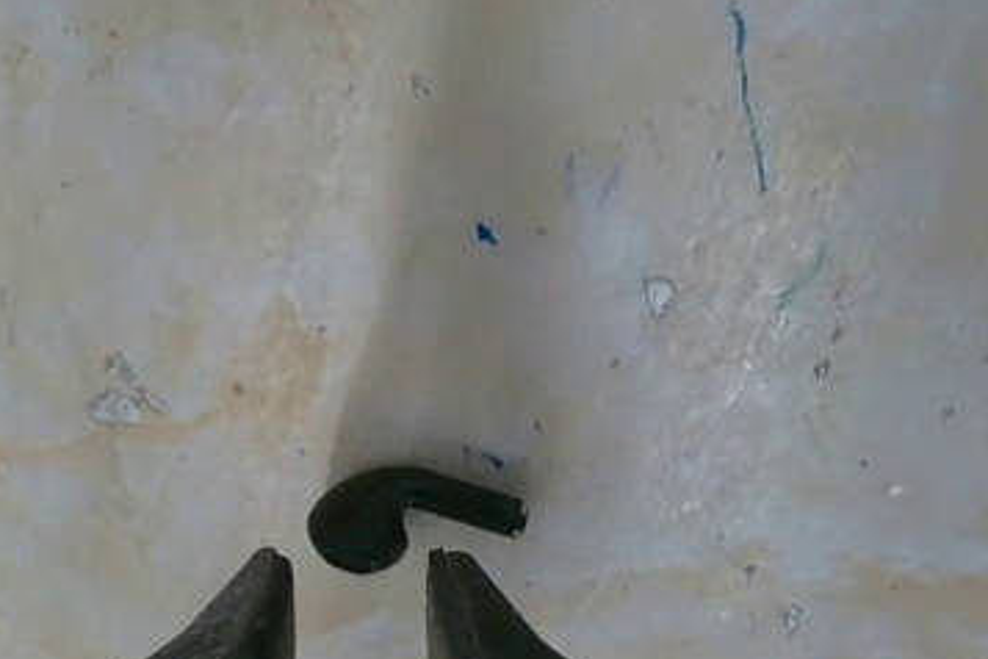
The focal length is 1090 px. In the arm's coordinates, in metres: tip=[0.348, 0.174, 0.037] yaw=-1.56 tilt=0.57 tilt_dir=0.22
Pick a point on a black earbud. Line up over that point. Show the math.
Black earbud: pixel (352, 524)
Where the gripper would land: (384, 510)
Error right in the image ≈ -0.005 m
Error up in the image ≈ -0.003 m
Image right, in the arm's axes = (cos(yaw), sin(yaw)) = (cos(-1.56), sin(-1.56)) = (0.011, -1.000)
Image up, in the arm's axes = (-sin(yaw), cos(yaw)) = (1.000, 0.011)
Move = error right × image right + error up × image up = -0.005 × (0.011, -1.000) + (-0.003) × (1.000, 0.011) = (-0.003, 0.005) m
New position = tip + move = (0.348, 0.174) + (-0.003, 0.005) = (0.345, 0.179) m
Length of the move = √((-0.003)² + 0.005²) = 0.006 m
Lined up before moving (within 0.02 m)? 0.006 < 0.02, so yes
